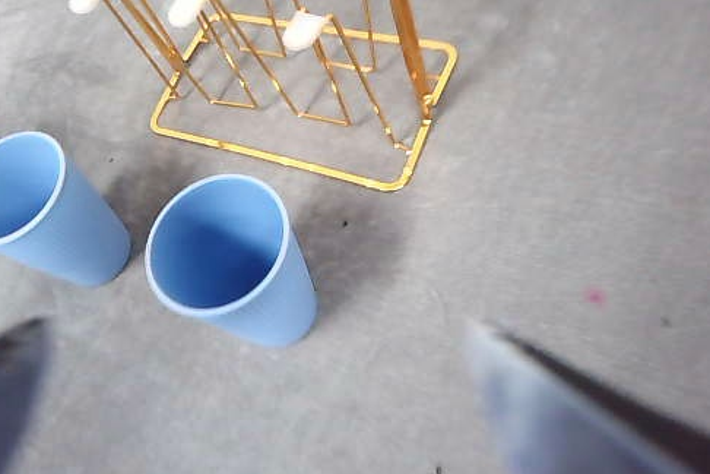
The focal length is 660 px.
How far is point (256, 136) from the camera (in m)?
0.51
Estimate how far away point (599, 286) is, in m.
0.38
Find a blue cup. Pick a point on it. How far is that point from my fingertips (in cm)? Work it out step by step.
Where the fingertips would meet: pixel (279, 365), depth: about 12.3 cm
Blue cup: pixel (24, 205), depth: about 48.0 cm
Forward = object depth - fingertip depth = 48.0 - 12.3 = 35.7 cm
Right of the fingertips: about -18.3 cm
Down from the fingertips: about -3.1 cm
Total distance = sqrt(forward^2 + right^2 + down^2) = sqrt(35.7^2 + (-18.3)^2 + (-3.1)^2) = 40.2 cm
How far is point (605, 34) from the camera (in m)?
0.46
